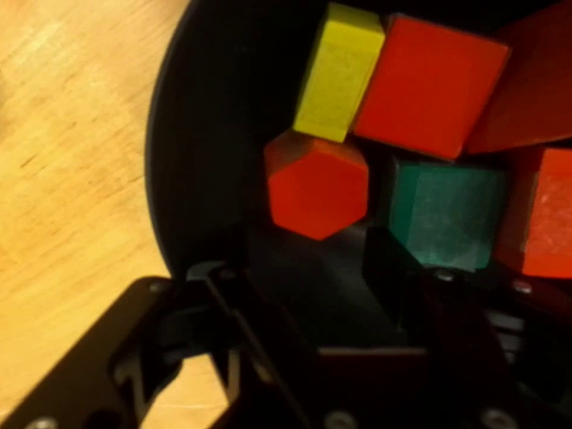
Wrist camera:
The yellow cube seen at (350, 34) is how far from the red block seen at (440, 63) in centimeters? Format: JSON
Answer:
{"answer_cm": 2.8}
how wide would u say the red block seen at (440, 63) is
I need it in centimeters. Format: JSON
Answer:
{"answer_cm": 3.5}
Work out how far the red block seen at (440, 63) is from the camera's viewpoint. I need it in centimeters. Format: JSON
Answer:
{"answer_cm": 12.9}
